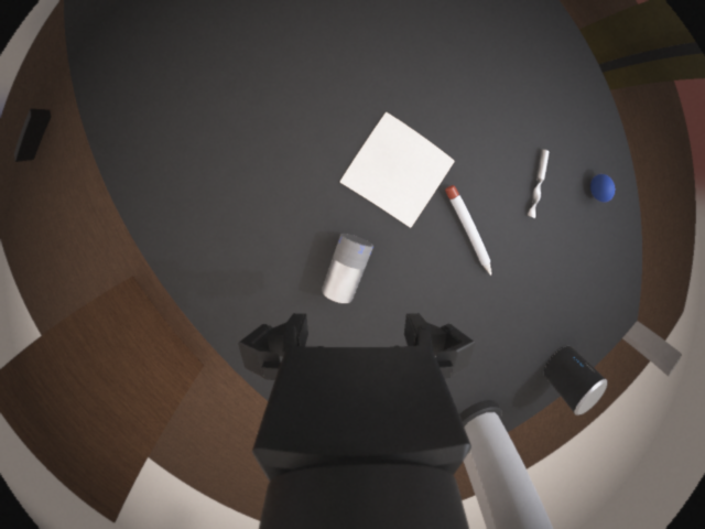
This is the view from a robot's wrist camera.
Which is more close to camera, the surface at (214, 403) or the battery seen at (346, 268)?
Closer: the battery seen at (346, 268)
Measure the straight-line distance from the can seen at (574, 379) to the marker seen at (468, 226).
The distance is about 31.2 cm.
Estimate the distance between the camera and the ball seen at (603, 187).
Roughly 20.8 cm from the viewpoint.
